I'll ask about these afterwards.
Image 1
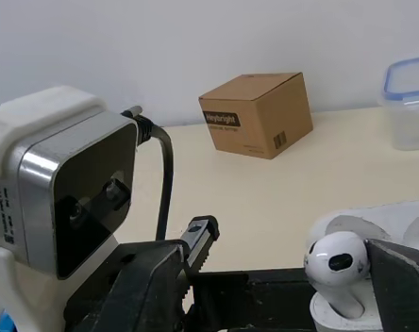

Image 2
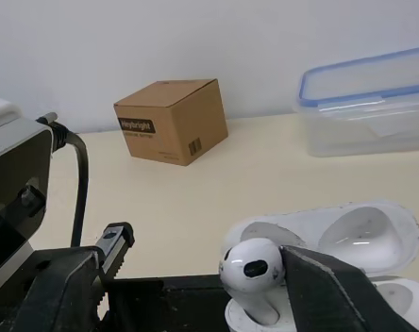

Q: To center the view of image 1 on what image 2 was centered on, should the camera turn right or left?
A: right
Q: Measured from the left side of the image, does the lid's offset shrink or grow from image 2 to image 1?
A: grow
